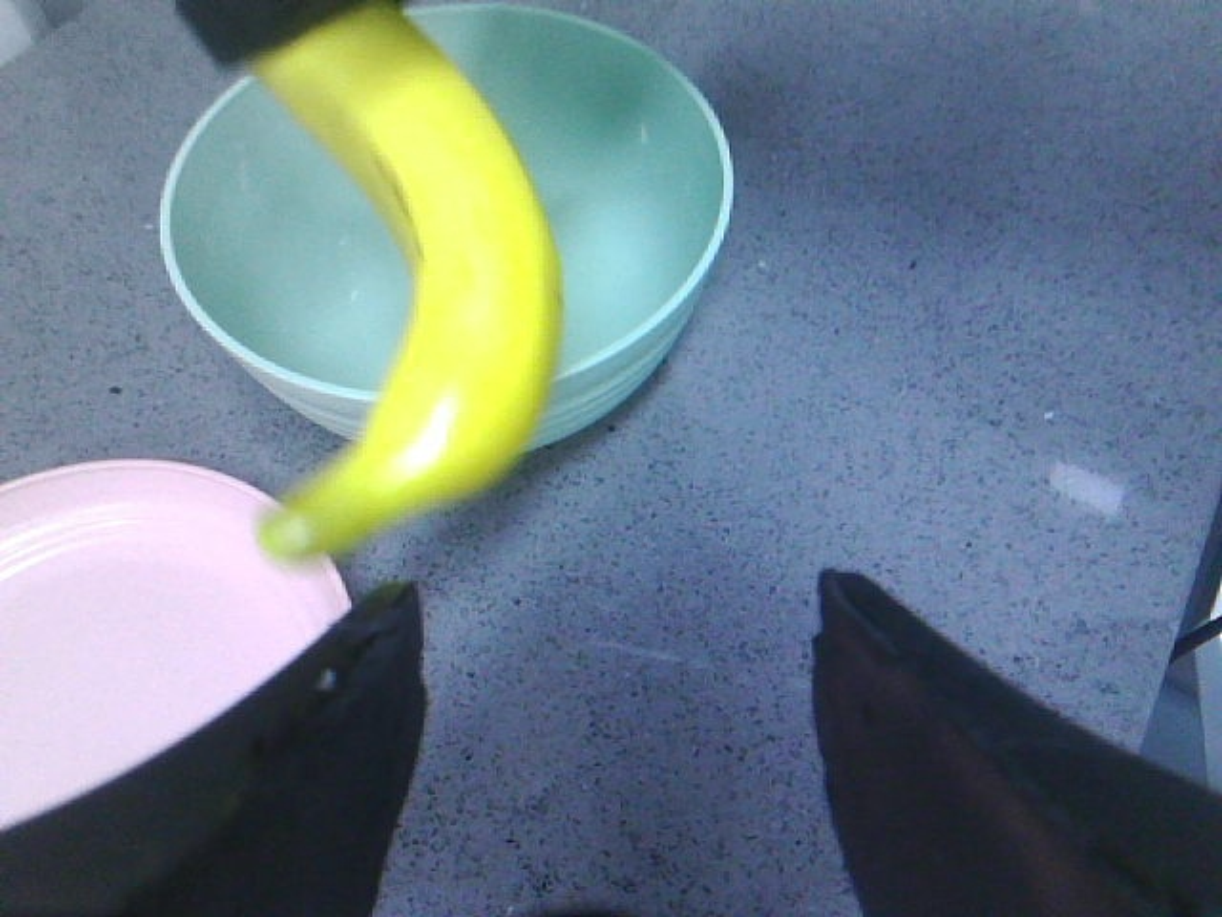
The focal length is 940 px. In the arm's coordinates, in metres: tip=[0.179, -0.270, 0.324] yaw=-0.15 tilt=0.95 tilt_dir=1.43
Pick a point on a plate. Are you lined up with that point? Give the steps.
Plate: at (146, 610)
Where the gripper would land, going straight down: (588, 908)
Offset right in the picture ≈ -0.158 m
Offset up in the picture ≈ 0.090 m
Picture right, in the arm's axes = (cos(yaw), sin(yaw)) = (cos(-0.15), sin(-0.15)) = (0.989, -0.149)
Picture up, in the arm's axes = (-sin(yaw), cos(yaw)) = (0.149, 0.989)
Move = offset right · picture right + offset up · picture up = -0.158 · (0.989, -0.149) + 0.090 · (0.149, 0.989) = (-0.143, 0.113) m
Goal = tip + move = (0.179, -0.270) + (-0.143, 0.113) = (0.036, -0.157) m
Distance to move = √((-0.143)² + 0.113²) = 0.182 m
Lined up (within 0.02 m)? 0.182 ≥ 0.02, so no
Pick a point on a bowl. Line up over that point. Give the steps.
Bowl: at (287, 266)
Where the gripper would land, going straight down: (588, 908)
Offset right in the picture ≈ -0.126 m
Offset up in the picture ≈ 0.220 m
Picture right, in the arm's axes = (cos(yaw), sin(yaw)) = (cos(-0.15), sin(-0.15)) = (0.989, -0.149)
Picture up, in the arm's axes = (-sin(yaw), cos(yaw)) = (0.149, 0.989)
Move = offset right · picture right + offset up · picture up = -0.126 · (0.989, -0.149) + 0.220 · (0.149, 0.989) = (-0.092, 0.236) m
Goal = tip + move = (0.179, -0.270) + (-0.092, 0.236) = (0.087, -0.034) m
Distance to move = √((-0.092)² + 0.236²) = 0.253 m
Lined up already (within 0.02 m)? 0.253 ≥ 0.02, so no
